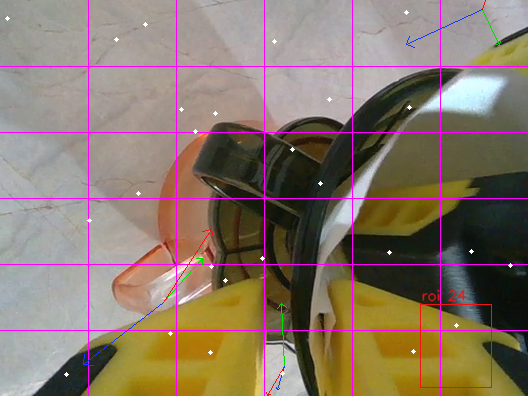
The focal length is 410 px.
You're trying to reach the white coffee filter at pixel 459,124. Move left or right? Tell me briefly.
Hmm, right.
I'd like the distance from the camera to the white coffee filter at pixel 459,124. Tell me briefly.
Roughly 11.2 cm.
